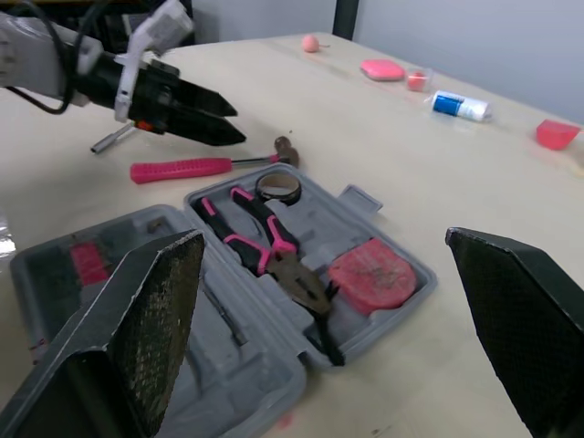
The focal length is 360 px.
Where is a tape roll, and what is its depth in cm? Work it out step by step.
Position in the image: (283, 187)
Edge pixels: (255, 189), (300, 189)
Apparent size = 300 − 255 = 45 px
Actual size ≈ 4.3 cm
Distance from the camera = focal length × actual size / apparent size = 360 × 4.3 / 45 = 34.4 cm
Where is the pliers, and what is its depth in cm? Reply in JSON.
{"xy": [301, 283], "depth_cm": 25.6}
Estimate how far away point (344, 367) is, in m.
0.229
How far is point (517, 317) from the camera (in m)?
0.071
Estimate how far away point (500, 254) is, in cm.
7.6
